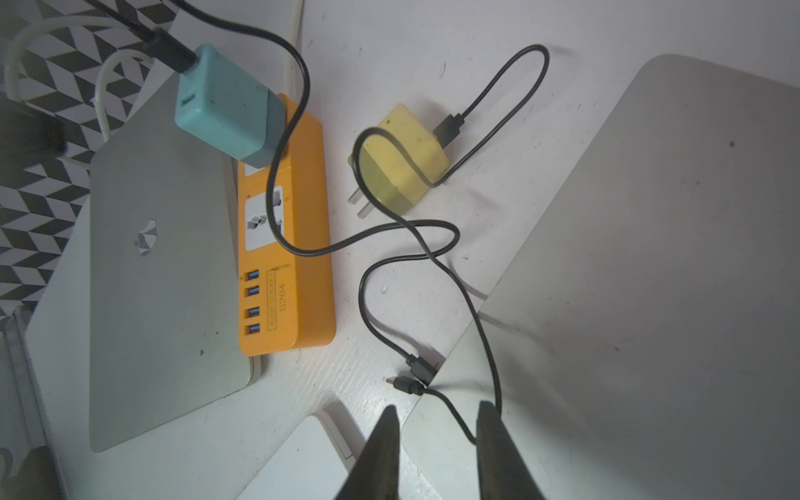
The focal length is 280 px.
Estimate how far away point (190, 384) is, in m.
0.214
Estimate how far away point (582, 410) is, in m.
0.115
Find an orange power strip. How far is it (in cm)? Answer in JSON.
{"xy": [287, 318], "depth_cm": 16.1}
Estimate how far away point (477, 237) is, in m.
0.152
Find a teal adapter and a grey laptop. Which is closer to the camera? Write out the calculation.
Teal adapter: at (229, 110), depth ~ 15.0 cm
Grey laptop: at (168, 361), depth ~ 22.8 cm
Compare the depths: 15.0 < 22.8
Closer to the camera: teal adapter
